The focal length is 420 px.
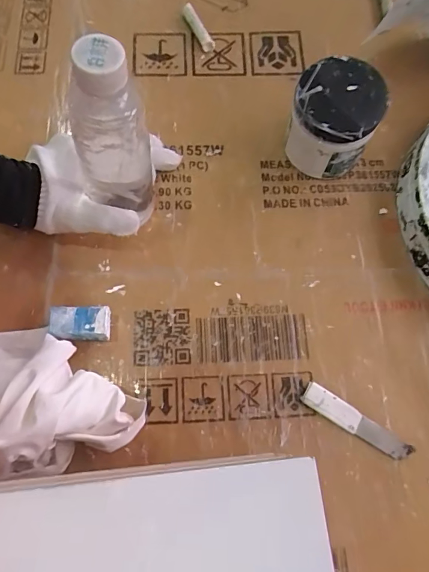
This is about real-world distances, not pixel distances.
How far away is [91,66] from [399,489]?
38.2 centimetres

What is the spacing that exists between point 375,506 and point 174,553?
0.213 m

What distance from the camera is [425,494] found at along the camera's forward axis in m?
0.347

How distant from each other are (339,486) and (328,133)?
0.298 metres

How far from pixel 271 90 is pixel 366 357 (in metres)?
0.291

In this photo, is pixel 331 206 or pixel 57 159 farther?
pixel 331 206

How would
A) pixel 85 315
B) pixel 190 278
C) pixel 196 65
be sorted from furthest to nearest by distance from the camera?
pixel 196 65
pixel 190 278
pixel 85 315

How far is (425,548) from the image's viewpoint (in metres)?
0.334

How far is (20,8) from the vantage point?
1.606ft

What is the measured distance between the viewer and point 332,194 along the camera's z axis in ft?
1.408

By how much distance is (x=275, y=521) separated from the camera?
20.6cm

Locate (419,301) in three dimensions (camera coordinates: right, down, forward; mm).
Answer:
(194, 14, 401)

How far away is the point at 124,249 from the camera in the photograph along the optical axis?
0.405m

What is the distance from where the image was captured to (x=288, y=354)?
38.0cm

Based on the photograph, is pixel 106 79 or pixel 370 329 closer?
pixel 106 79

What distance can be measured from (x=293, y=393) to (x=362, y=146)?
0.237 meters

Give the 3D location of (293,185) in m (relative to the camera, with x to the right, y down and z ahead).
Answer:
(0.080, -0.102, 0.432)

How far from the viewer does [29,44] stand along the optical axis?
0.470m

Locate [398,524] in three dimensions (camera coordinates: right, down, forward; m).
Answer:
(0.147, 0.191, 0.340)

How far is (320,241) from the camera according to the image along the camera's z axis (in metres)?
0.415

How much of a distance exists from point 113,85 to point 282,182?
22.1 cm

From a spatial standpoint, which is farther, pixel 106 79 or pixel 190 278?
pixel 190 278

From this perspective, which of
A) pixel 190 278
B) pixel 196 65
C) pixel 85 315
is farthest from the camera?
pixel 196 65
